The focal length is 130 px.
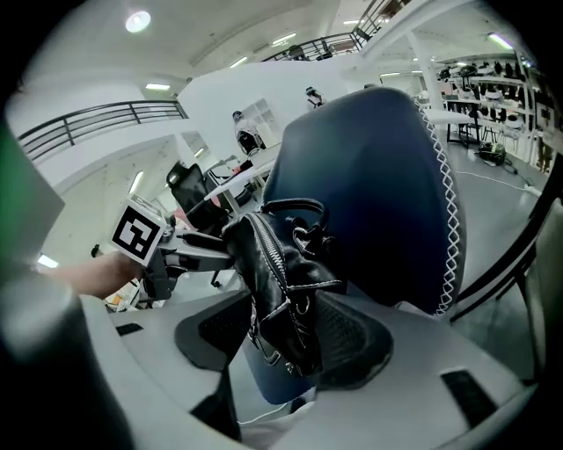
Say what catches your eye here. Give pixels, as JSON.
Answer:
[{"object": "bag", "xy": [274, 281]}]

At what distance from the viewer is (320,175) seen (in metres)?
0.213

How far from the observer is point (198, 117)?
252.5 centimetres

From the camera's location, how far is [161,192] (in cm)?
355.1

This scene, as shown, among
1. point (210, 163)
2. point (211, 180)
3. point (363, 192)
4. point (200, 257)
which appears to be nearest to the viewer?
point (363, 192)

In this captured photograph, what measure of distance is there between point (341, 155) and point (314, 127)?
7.9 cm

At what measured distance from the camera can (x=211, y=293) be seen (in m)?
1.172

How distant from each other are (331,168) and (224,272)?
1443 mm

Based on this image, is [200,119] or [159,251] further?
[200,119]

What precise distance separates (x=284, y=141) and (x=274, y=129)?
3085mm

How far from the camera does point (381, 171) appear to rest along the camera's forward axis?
0.411ft

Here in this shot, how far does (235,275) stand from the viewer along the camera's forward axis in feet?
3.952

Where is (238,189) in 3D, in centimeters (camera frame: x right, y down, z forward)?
(-96.4, -80.0, 278.7)

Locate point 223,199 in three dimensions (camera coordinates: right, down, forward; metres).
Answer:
(-1.029, -0.453, 2.193)

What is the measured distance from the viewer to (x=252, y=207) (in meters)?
2.498

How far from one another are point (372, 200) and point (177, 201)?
5.267 feet

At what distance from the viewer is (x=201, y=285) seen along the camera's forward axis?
1.362 metres

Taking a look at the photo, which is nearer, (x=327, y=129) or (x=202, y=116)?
(x=327, y=129)
